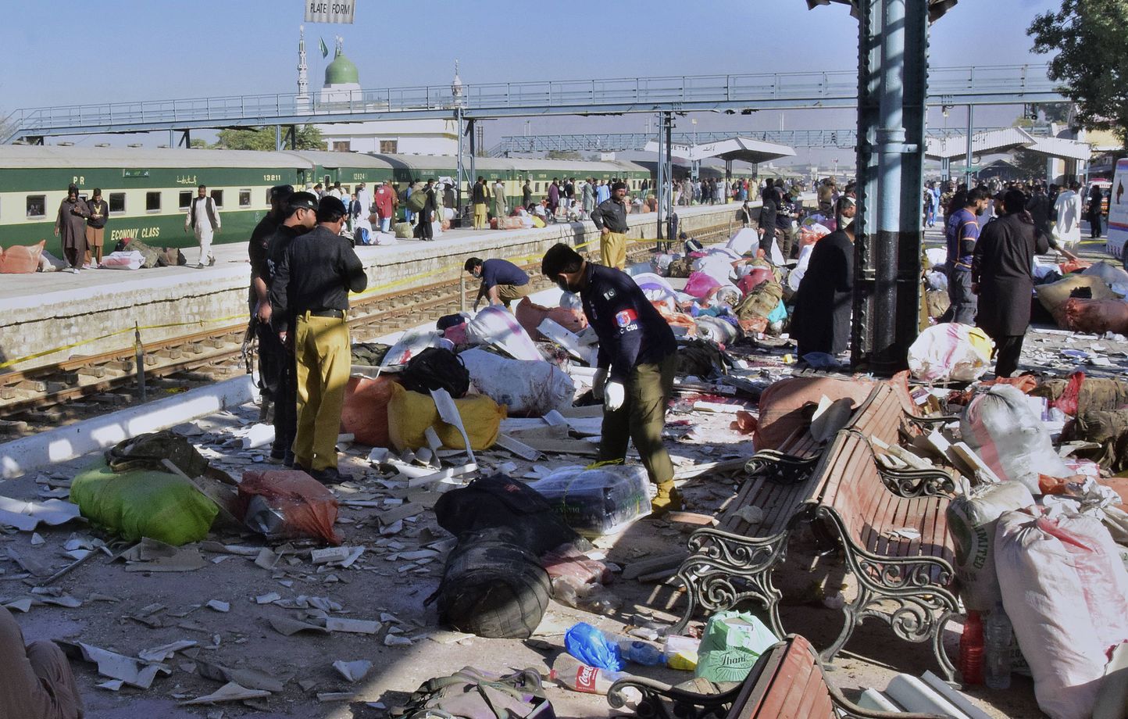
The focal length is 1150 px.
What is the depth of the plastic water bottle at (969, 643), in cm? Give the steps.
Edges: (971, 610), (971, 685)
Physical size ≈ 29.0 cm
Size in the image = 685 - 610 = 75 px
Depth = focal length · physical size / size in the image = 1150 · 29.0 / 75 = 444.7 cm
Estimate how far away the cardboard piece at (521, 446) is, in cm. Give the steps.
Edges: (497, 437), (539, 459)
Physical size ≈ 33.2 cm
Size in the image = √((539 - 497)² + (459 - 437)²) = 47 px
Depth = focal length · physical size / size in the image = 1150 · 33.2 / 47 = 812.3 cm
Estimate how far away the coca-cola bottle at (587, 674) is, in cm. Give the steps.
Edges: (551, 665), (611, 685)
Physical size ≈ 23.9 cm
Size in the image = √((611 - 551)² + (685 - 665)²) = 63 px
Depth = focal length · physical size / size in the image = 1150 · 23.9 / 63 = 436.3 cm
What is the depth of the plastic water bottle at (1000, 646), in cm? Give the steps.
Edges: (998, 603), (998, 689)
Physical size ≈ 33.1 cm
Size in the image = 689 - 603 = 86 px
Depth = focal length · physical size / size in the image = 1150 · 33.1 / 86 = 442.6 cm
